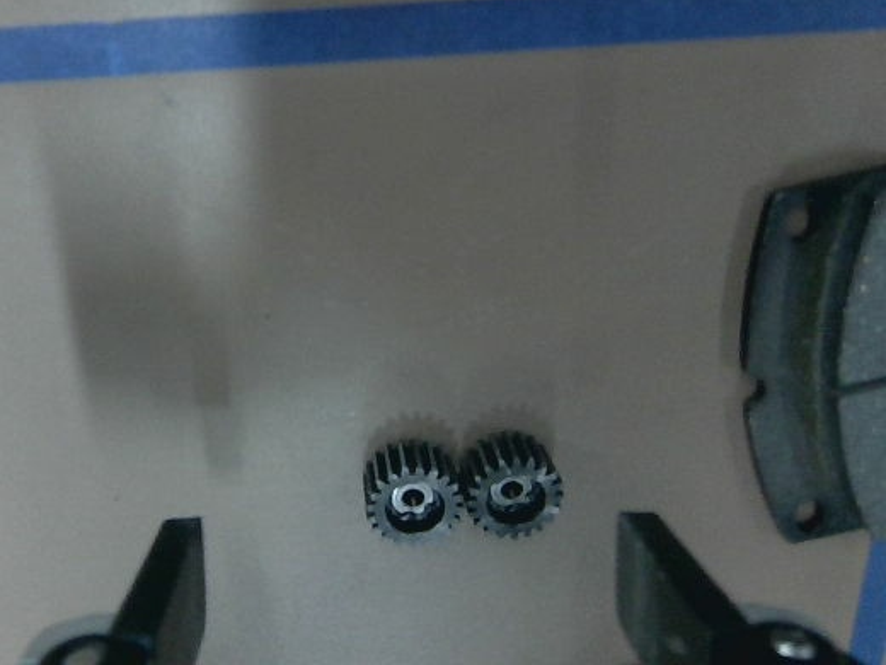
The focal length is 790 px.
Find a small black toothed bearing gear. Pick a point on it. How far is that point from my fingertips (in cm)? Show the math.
Where the fingertips would meet: pixel (406, 542), depth ≈ 16.0 cm
Small black toothed bearing gear: pixel (411, 478), depth ≈ 17.6 cm
Forward = object depth - fingertip depth = 17.6 - 16.0 = 1.6 cm
Right of the fingertips ≈ 0.2 cm
Down from the fingertips ≈ -0.9 cm
Total distance = sqrt(forward^2 + right^2 + down^2) = sqrt(1.6^2 + 0.2^2 + (-0.9)^2) = 1.8 cm
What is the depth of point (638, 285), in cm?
17.0
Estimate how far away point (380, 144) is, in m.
0.157
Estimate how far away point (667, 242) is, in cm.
16.7
